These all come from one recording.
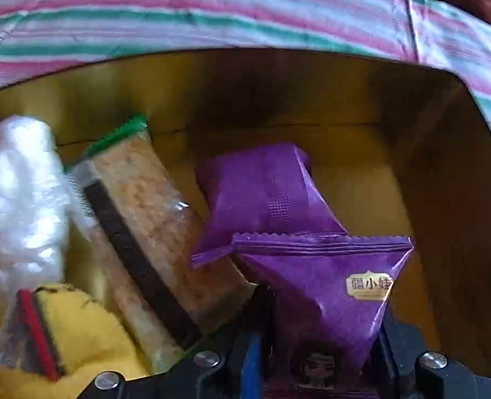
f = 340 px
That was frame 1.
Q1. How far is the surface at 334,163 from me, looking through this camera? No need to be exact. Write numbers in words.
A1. seventeen centimetres

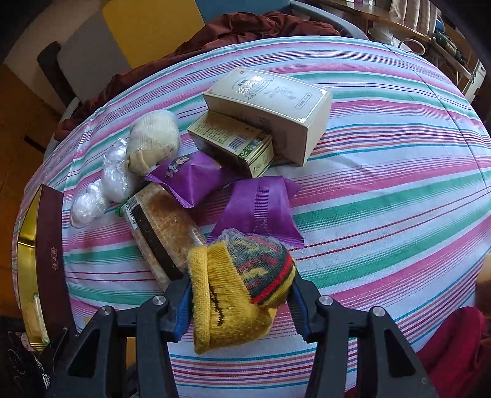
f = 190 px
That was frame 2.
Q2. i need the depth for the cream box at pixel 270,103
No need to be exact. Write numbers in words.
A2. twelve centimetres

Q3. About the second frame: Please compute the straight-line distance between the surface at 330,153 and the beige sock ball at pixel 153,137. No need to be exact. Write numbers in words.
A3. sixteen centimetres

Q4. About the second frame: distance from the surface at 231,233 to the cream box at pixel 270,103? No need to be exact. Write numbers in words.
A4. nine centimetres

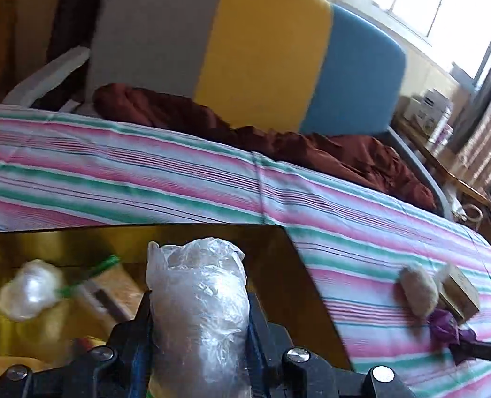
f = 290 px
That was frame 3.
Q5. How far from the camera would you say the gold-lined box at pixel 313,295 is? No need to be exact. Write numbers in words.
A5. twenty-three centimetres

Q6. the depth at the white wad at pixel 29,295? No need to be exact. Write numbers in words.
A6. fifteen centimetres

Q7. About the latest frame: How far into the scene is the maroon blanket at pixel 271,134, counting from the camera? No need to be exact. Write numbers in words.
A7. fifty-one centimetres

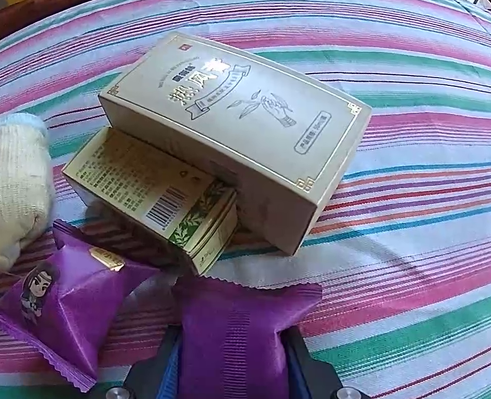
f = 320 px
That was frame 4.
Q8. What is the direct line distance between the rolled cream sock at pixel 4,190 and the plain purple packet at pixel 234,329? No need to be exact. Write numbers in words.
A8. eleven centimetres

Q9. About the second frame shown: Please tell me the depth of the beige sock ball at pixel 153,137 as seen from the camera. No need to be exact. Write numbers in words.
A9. fourteen centimetres

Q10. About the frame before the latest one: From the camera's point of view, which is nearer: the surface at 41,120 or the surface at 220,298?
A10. the surface at 220,298

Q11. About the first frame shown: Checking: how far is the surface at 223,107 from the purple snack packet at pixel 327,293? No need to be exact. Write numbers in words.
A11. eleven centimetres

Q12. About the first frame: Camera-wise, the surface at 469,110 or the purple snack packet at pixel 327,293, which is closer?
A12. the purple snack packet at pixel 327,293

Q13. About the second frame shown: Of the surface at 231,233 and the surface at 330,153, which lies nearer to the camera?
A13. the surface at 231,233

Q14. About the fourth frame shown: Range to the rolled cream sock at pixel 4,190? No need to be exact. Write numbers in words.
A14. eleven centimetres

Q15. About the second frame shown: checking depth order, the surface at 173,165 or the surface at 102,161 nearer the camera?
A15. the surface at 173,165

